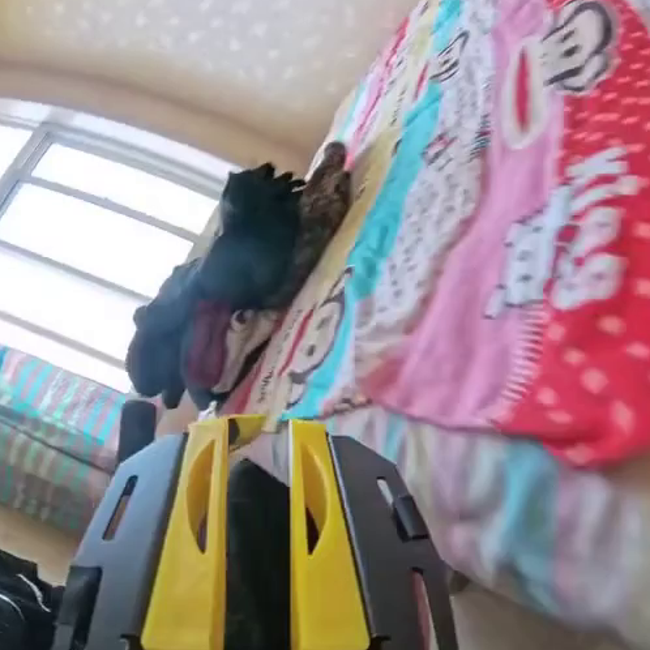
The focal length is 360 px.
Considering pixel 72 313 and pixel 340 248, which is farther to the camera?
pixel 72 313

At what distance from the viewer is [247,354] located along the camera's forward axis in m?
0.91

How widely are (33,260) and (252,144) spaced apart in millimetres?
1517

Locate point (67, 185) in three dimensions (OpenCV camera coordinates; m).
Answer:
(-1.562, -1.018, 1.968)

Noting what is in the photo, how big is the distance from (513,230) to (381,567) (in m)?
0.26

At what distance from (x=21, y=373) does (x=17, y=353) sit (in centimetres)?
12.1

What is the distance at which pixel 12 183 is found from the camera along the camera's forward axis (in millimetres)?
1837

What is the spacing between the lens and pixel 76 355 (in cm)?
175.9

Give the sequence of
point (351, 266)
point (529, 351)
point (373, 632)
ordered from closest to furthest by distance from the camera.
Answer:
point (373, 632) < point (529, 351) < point (351, 266)

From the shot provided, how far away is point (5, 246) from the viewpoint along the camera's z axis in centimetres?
172.8

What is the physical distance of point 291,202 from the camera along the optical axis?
2.625 ft

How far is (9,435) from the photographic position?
3.769 feet

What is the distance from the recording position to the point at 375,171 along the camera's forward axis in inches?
27.42

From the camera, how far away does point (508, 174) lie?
285 mm

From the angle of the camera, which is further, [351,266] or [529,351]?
[351,266]

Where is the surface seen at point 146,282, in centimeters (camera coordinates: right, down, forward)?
(-102.7, -29.5, 202.7)

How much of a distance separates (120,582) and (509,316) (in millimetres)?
235

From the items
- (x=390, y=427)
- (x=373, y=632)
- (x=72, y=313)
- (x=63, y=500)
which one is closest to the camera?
(x=373, y=632)

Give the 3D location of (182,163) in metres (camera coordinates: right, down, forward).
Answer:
(-0.862, -1.099, 2.233)

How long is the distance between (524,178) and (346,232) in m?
0.42

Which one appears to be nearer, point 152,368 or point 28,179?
point 152,368

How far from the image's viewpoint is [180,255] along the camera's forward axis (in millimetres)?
2158

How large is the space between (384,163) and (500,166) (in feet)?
1.32
